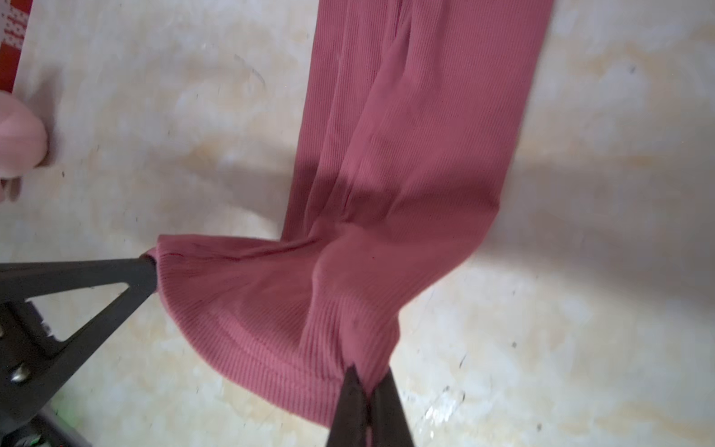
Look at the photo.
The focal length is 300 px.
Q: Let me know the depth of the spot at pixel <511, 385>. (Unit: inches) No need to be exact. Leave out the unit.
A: 7
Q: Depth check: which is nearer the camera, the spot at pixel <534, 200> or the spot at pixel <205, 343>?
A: spot at pixel <205, 343>
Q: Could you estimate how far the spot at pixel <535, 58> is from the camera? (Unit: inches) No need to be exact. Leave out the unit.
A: 7
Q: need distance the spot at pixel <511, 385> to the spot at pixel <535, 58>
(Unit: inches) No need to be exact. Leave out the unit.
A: 7
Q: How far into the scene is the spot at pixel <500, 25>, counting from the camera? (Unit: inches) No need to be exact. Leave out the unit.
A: 8
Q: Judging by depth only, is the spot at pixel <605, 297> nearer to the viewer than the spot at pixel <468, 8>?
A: Yes
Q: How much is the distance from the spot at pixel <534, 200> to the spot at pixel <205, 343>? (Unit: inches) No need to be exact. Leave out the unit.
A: 8
